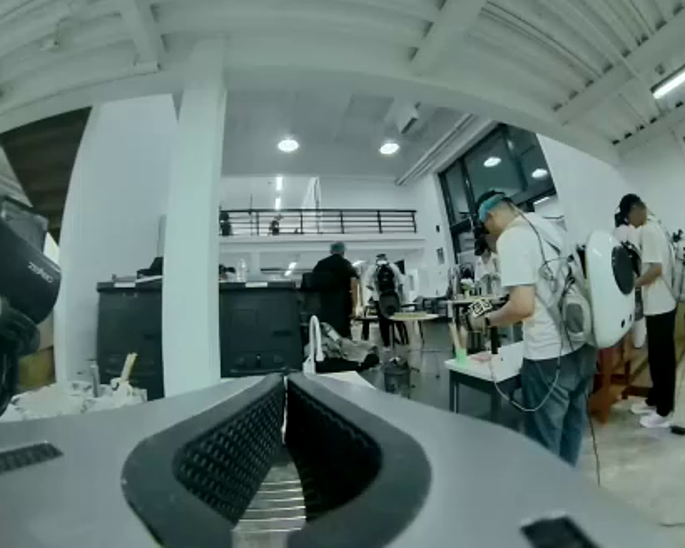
1. Give me the range from the camera to the point at [266, 147]. Reply in plain English.
Depth: 5.39 m.
2. Which one's nearer, the point at [132, 204] or the point at [249, 202]? Reply in plain English.
The nearer one is the point at [132, 204].
3. From where this photo was taken, how far away is the point at [435, 231]? Reply in plain English.
About 7.16 m from the camera.
4. Between the point at [441, 373] and the point at [351, 30], what's closest to the camera? Reply in plain English.
The point at [351, 30] is in front.
5. What is the depth value of the point at [278, 164]? Reply in plain English.
Approximately 6.08 m.
6. Compute the norm of the vector from the point at [441, 373] to the point at [249, 202]. Reply in plain English.
Close to 6.09 m.
